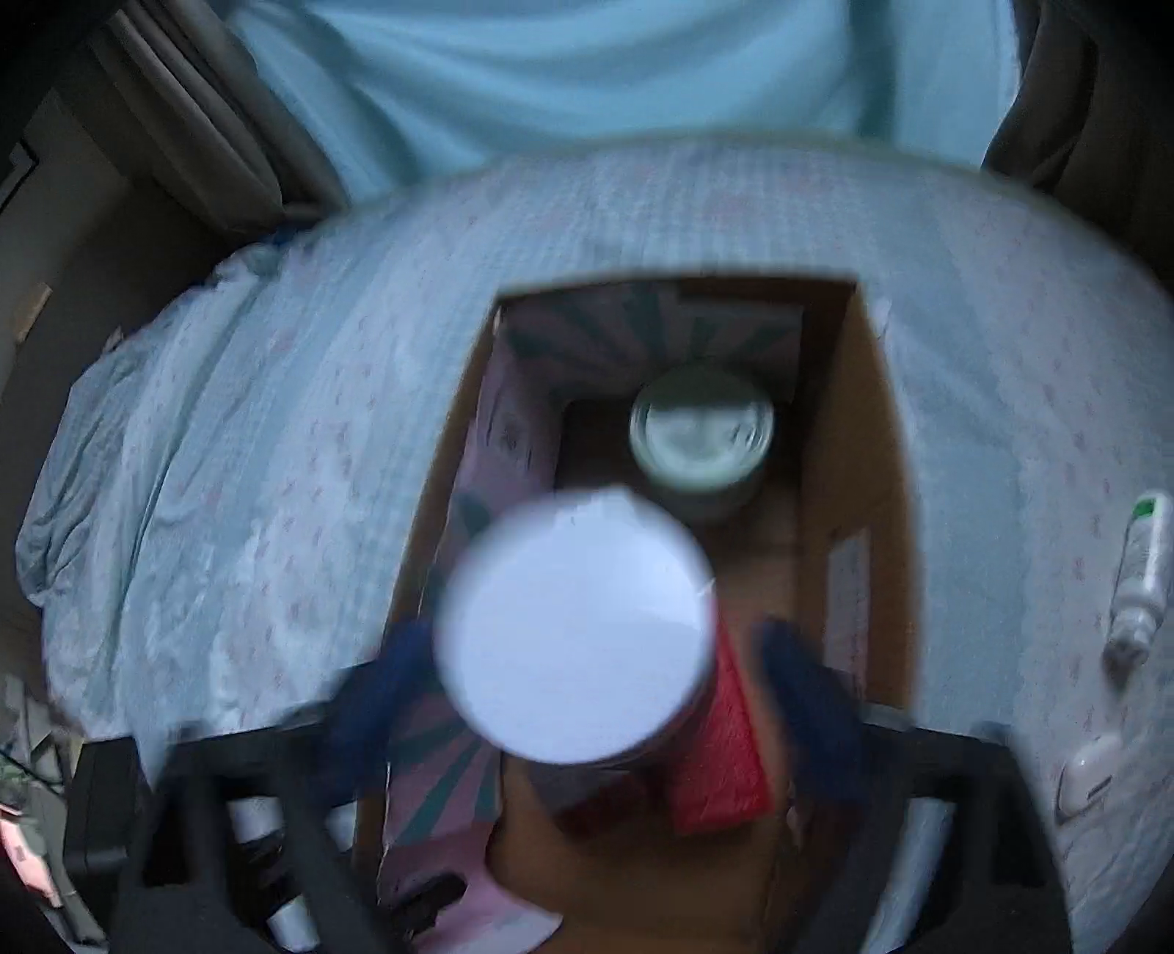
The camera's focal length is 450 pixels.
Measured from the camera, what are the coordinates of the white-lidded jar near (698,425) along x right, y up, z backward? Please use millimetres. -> 50, 33, -194
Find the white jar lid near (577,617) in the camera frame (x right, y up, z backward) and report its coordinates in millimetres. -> -2, -21, -78
